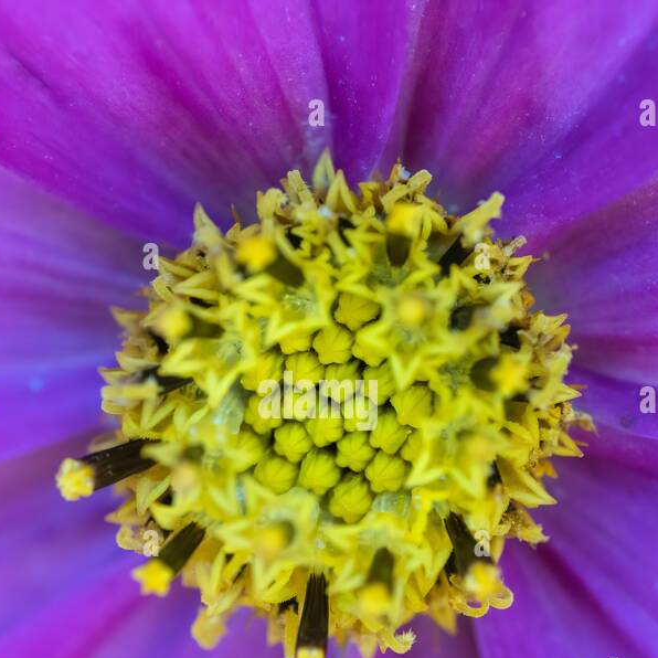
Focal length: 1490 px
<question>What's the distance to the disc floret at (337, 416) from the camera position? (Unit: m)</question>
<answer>Roughly 0.038 m from the viewpoint.</answer>
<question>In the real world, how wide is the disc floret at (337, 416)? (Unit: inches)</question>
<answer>I'd put it at 0.5 in.</answer>
